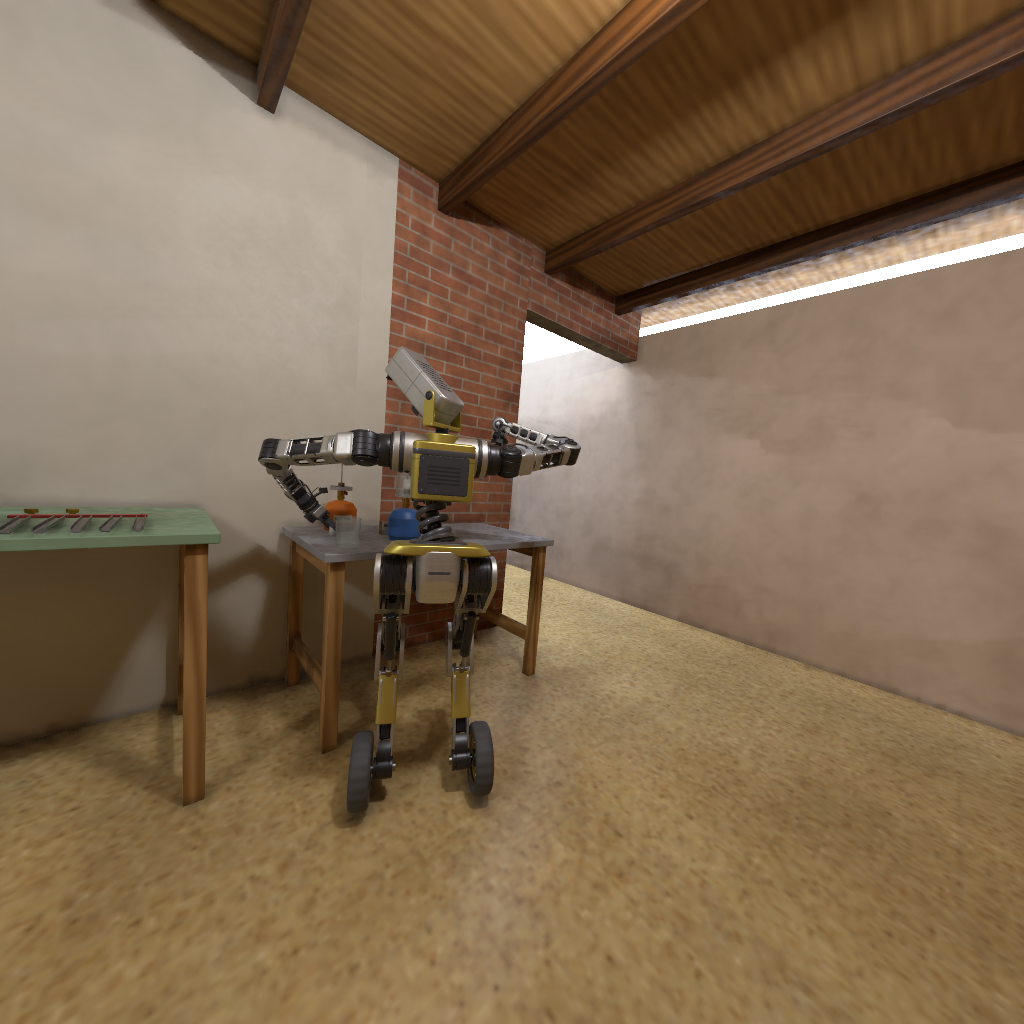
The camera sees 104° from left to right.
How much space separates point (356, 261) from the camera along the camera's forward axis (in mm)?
1834

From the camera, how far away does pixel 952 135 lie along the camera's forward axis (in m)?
1.556

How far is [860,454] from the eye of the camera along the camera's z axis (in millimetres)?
2303

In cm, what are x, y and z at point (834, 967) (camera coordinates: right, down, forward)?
(71.5, 101.0, 87.6)

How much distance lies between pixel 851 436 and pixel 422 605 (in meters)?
2.711

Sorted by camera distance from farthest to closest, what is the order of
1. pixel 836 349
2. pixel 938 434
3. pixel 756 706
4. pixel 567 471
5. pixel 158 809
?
pixel 567 471
pixel 836 349
pixel 938 434
pixel 756 706
pixel 158 809

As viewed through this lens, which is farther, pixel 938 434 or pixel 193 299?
pixel 938 434

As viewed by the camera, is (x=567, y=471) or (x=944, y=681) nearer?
(x=944, y=681)

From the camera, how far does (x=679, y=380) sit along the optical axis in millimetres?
3112

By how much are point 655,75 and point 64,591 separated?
275.7 centimetres

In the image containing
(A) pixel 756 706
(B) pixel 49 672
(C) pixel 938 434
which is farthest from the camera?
(C) pixel 938 434

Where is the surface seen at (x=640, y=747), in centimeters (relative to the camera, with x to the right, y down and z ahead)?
(50.9, 93.2, 156.4)

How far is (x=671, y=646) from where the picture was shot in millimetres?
2601

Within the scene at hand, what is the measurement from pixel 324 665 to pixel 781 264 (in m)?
3.093

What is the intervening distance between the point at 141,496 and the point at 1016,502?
3.787 meters

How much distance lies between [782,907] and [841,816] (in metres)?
0.507

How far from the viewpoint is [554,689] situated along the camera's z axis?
1944 millimetres

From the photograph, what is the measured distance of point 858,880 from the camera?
3.557 feet

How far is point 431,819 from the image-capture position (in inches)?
45.80

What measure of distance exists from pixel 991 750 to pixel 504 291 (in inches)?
129.44

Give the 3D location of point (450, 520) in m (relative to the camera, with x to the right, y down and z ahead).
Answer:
(-0.365, 0.050, 2.345)

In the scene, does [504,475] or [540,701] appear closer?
[504,475]

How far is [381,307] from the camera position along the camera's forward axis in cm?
193.3
